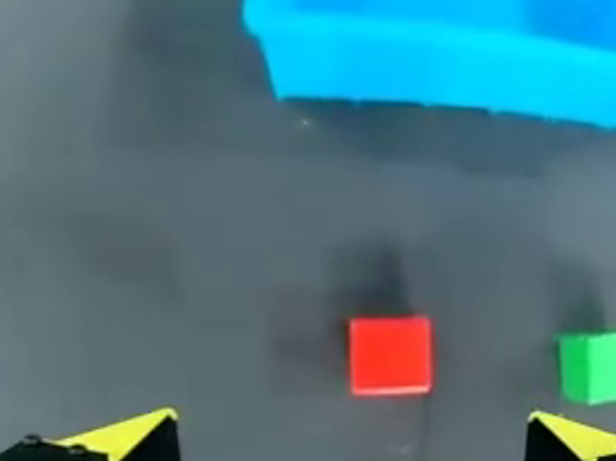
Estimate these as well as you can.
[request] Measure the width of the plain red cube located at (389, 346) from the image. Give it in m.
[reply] 0.031 meters
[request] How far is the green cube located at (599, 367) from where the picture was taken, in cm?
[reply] 18.3 centimeters
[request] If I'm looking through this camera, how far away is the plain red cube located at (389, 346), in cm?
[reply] 17.9 centimeters
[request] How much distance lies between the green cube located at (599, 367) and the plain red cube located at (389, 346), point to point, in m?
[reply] 0.095 meters
